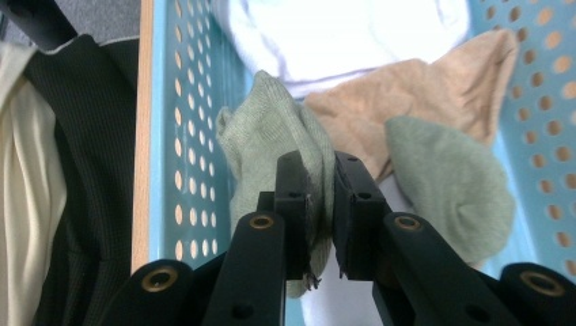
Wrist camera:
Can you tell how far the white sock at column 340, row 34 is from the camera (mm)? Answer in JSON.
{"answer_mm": 208}
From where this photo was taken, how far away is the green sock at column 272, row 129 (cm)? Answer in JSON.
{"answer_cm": 11.7}
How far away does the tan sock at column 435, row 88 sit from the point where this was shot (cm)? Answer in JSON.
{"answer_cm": 18.9}
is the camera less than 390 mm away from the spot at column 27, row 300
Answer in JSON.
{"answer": true}
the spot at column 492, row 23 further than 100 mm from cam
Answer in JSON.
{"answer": true}
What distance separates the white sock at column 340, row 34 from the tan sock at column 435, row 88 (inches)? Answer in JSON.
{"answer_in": 2.9}
